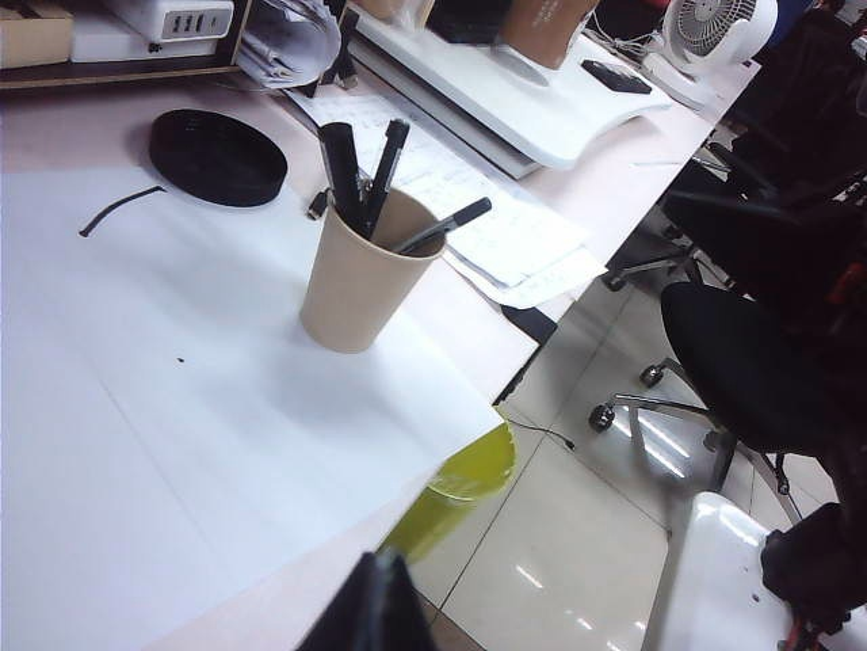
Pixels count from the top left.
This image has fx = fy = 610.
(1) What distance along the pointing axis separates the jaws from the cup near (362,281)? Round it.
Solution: Approx. 26 cm
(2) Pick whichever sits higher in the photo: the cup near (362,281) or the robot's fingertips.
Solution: The cup near (362,281)
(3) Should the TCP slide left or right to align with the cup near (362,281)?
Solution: Left
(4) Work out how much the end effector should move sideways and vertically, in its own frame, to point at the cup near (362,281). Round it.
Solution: Left: 4 cm, down: 7 cm
